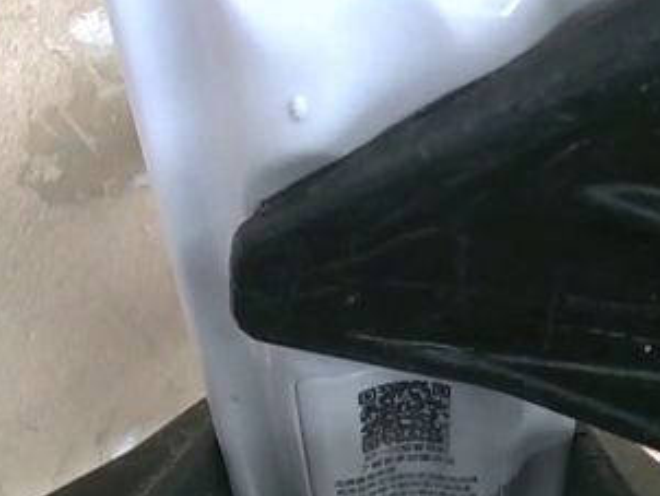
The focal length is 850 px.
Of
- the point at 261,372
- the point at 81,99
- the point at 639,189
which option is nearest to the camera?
the point at 639,189

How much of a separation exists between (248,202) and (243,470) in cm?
4.4

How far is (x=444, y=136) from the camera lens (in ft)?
0.227

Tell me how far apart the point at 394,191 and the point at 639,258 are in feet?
0.071

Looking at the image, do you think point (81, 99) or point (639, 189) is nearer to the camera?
point (639, 189)

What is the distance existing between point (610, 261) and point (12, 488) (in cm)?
17.1

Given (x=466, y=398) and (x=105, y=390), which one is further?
(x=105, y=390)

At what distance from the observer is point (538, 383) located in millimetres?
80

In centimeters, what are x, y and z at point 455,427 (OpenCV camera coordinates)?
(1.5, 2.2, 10.3)

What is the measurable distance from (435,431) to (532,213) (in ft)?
0.139

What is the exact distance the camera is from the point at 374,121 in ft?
0.253

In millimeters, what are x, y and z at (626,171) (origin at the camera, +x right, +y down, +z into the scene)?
(24, -6, 65)

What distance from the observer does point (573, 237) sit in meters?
0.070

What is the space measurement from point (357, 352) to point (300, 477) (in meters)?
0.032

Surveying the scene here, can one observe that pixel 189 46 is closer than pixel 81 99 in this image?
Yes

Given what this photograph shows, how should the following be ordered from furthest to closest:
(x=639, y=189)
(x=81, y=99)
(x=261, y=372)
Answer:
(x=81, y=99) > (x=261, y=372) > (x=639, y=189)

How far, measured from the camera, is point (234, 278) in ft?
0.273

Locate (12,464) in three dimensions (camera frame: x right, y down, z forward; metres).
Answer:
(-0.071, 0.049, 0.202)

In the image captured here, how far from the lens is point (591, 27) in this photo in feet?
0.212

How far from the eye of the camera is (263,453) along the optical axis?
10.8 cm

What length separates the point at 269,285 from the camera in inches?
3.21

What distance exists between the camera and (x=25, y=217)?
0.196m

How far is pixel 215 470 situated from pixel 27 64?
113mm
